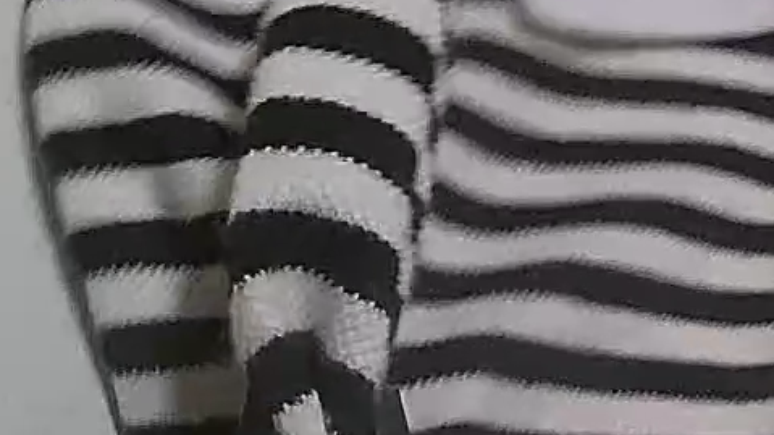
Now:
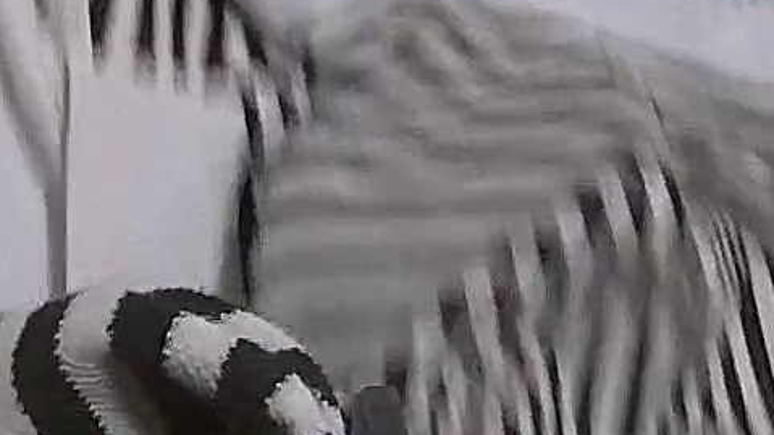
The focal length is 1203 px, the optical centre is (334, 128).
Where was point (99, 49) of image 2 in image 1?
moved
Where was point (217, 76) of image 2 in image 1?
moved
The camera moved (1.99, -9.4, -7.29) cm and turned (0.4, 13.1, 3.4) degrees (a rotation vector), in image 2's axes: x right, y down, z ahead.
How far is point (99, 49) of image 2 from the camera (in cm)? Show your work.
Match in image 1: it moved, so can't triangulate
Depth by eye ≈ 34.4 cm
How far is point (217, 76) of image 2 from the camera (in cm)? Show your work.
Match in image 1: it moved, so can't triangulate
Depth by eye ≈ 35.8 cm
